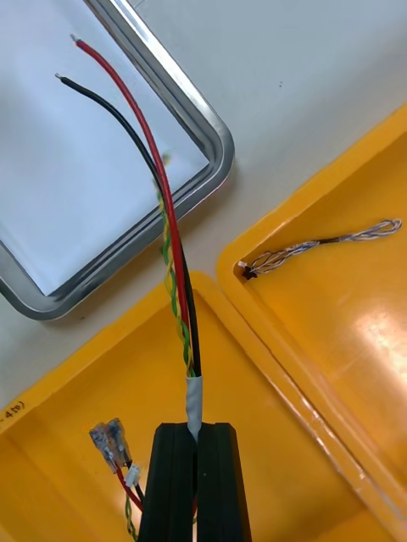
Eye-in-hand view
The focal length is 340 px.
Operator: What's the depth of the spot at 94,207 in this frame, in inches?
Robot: 12.8 inches.
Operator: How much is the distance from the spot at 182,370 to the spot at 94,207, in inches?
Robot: 7.3 inches.
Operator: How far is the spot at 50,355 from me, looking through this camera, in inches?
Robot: 13.8 inches.
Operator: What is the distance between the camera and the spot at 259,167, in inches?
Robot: 12.5 inches.
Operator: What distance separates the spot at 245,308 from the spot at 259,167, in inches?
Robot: 5.5 inches.
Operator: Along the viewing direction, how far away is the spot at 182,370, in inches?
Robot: 13.5 inches.
